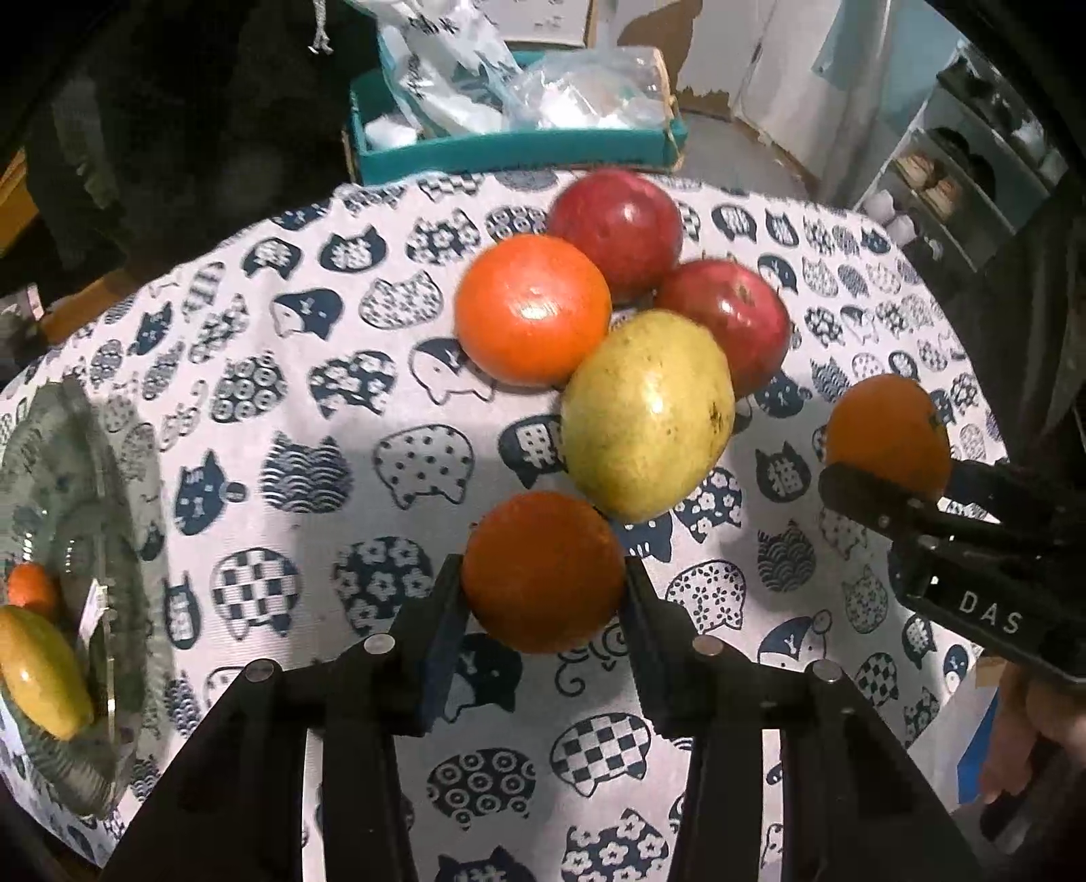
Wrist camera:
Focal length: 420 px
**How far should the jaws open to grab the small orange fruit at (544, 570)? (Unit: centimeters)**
4.0 cm

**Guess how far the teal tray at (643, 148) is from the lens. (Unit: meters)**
0.340 m

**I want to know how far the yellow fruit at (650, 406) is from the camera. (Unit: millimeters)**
126 mm

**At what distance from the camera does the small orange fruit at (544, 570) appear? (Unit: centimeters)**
9.3 cm

